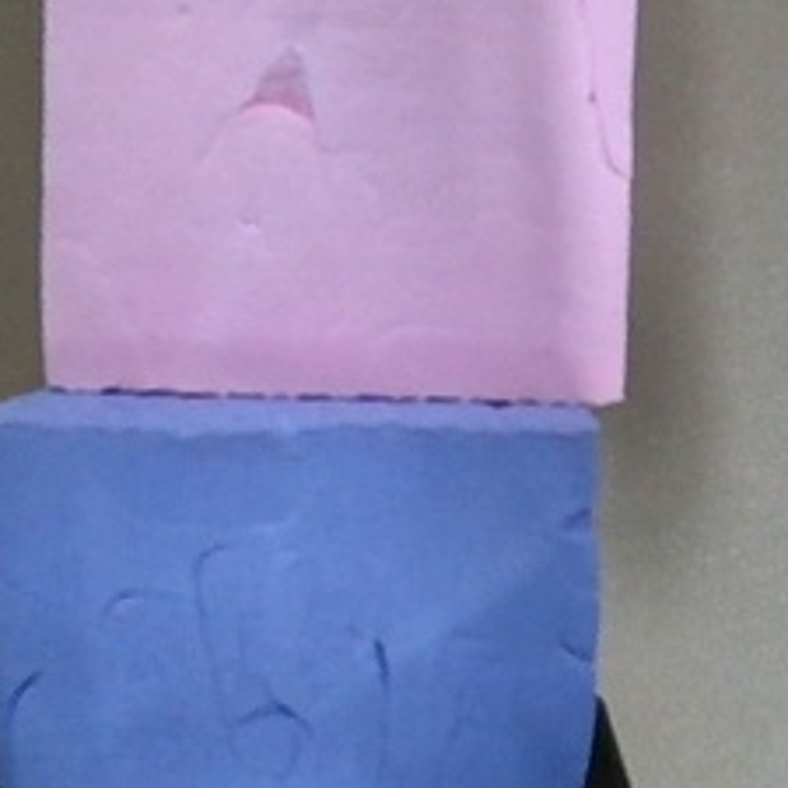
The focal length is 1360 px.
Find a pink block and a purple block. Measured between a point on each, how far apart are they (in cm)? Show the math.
Pink block: at (337, 99), depth ≈ 13.7 cm
Purple block: at (285, 768), depth ≈ 12.3 cm
Offset across the image ≈ 6.3 cm
Depth offset = 13.7 − 12.3 = 1.4 cm
Total distance = √(offset across the image² + depth offset²) = √(6.3² + 1.4²) = 6.5 cm
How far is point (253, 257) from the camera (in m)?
0.14
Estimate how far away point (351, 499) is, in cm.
12.1
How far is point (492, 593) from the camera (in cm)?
12.2
